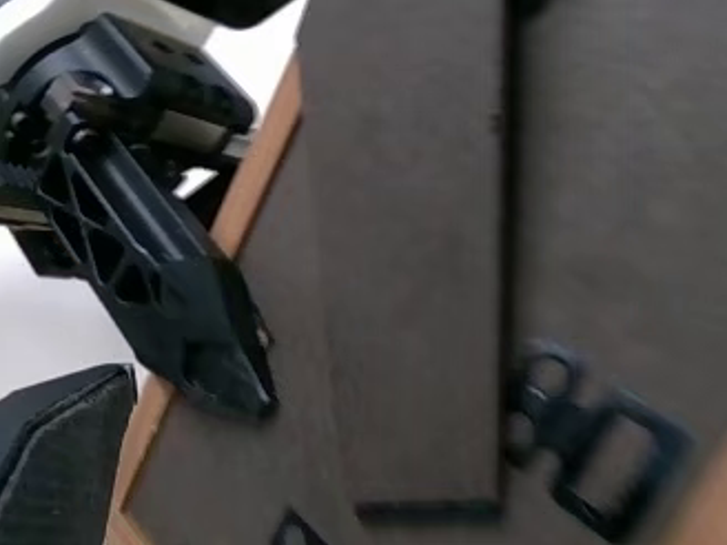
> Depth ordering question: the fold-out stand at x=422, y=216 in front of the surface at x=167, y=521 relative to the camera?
yes
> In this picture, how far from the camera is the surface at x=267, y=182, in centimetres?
I'd estimate 16.5 cm.
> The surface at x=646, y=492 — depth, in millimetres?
Depth: 114 mm.
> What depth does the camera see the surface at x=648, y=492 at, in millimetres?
Maybe 114 mm.
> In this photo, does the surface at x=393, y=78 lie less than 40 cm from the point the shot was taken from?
yes
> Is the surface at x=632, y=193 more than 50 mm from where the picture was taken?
yes
